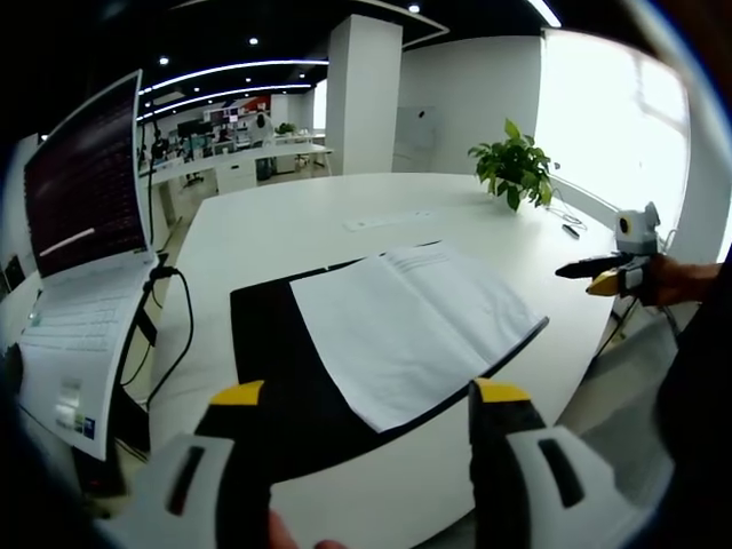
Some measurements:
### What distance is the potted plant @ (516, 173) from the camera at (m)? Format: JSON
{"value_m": 0.762}

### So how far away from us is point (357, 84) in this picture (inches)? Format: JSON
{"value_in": 85.0}

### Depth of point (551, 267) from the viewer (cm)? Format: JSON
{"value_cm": 51.9}

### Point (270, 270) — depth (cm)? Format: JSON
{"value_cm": 43.8}

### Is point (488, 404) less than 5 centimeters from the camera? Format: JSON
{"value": false}

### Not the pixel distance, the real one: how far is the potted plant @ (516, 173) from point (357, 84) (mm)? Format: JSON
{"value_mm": 2401}

